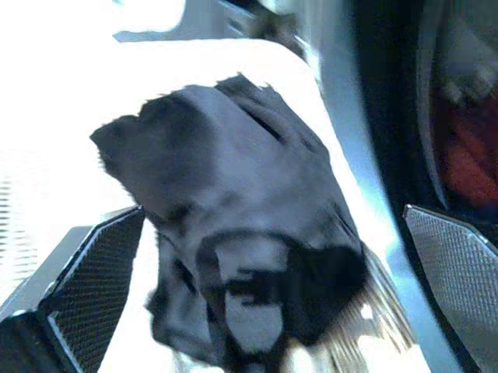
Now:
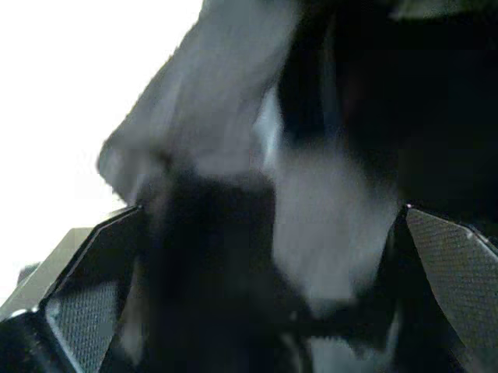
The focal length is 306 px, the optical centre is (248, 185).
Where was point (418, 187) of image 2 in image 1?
out of view
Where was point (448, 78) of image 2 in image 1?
out of view
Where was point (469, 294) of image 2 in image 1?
on the gripper
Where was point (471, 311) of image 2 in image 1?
on the gripper
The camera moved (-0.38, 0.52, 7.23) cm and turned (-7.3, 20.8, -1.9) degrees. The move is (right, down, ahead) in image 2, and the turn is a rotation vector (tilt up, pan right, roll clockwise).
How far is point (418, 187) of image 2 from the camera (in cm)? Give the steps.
In image 1: out of view, so can't triangulate
Estimated depth ≈ 15.3 cm
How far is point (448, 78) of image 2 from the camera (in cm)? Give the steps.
In image 1: out of view, so can't triangulate
Estimated depth ≈ 16.1 cm
